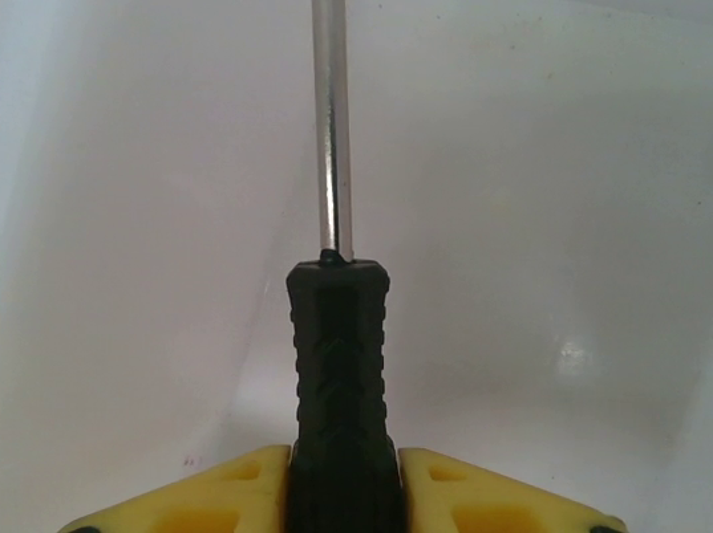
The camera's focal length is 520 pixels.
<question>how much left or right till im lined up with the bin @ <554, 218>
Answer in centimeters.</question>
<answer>4.8 cm to the right</answer>
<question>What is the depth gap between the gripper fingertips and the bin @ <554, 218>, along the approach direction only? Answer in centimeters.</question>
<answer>4.4 cm</answer>
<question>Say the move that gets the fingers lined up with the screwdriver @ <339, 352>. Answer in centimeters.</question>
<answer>0.1 cm to the left; 2.7 cm up</answer>
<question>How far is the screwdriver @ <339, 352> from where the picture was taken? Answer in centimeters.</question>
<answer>8.0 cm</answer>
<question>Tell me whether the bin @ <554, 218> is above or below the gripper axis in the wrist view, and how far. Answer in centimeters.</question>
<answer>3.3 cm up</answer>
